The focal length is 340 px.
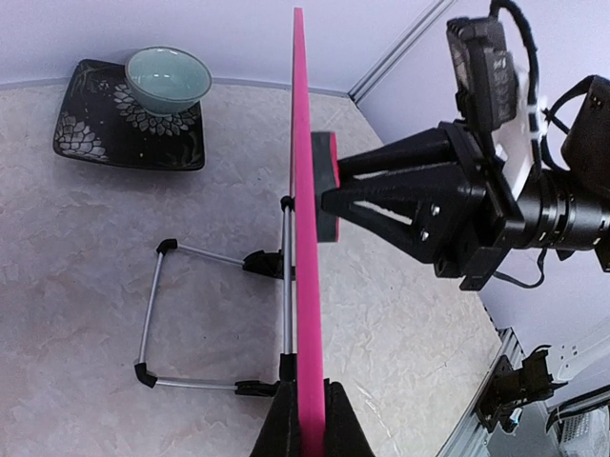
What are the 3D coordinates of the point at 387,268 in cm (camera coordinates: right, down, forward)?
(13.4, 6.4, 54.2)

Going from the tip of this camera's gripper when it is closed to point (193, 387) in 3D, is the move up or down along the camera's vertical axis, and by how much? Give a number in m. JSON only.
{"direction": "down", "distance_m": 0.101}

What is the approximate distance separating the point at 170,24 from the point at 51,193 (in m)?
0.306

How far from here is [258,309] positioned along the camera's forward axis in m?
0.373

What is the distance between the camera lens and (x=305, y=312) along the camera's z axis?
0.087 m

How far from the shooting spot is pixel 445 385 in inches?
18.78

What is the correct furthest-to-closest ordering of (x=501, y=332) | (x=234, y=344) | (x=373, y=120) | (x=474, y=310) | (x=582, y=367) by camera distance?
(x=373, y=120) > (x=501, y=332) > (x=474, y=310) > (x=582, y=367) > (x=234, y=344)

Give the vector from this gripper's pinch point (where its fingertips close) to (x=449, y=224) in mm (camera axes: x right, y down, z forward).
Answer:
(79, -53, 83)

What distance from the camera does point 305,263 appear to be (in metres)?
0.096

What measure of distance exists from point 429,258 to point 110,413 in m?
0.287

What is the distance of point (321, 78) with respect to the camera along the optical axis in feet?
2.444

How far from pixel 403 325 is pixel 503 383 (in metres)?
0.274

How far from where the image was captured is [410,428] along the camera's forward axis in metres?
0.395

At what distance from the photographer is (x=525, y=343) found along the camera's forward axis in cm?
68.7

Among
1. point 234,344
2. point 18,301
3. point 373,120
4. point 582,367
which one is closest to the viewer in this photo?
point 18,301

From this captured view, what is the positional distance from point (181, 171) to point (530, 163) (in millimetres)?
383

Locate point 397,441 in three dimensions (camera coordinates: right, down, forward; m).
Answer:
(0.122, 0.281, 0.373)

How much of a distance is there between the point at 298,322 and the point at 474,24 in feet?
0.454

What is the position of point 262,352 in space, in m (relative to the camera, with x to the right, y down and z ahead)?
(-0.047, 0.134, 0.347)

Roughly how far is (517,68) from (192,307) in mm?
338

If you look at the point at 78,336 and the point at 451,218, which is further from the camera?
the point at 78,336

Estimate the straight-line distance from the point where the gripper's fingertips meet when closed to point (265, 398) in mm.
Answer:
261

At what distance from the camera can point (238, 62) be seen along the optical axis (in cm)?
56.9

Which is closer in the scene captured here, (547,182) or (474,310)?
(547,182)

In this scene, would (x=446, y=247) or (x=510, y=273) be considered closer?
(x=446, y=247)

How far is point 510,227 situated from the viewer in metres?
0.149

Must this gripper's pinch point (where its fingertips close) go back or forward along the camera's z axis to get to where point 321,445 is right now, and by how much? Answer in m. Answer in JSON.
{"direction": "back", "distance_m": 0.028}
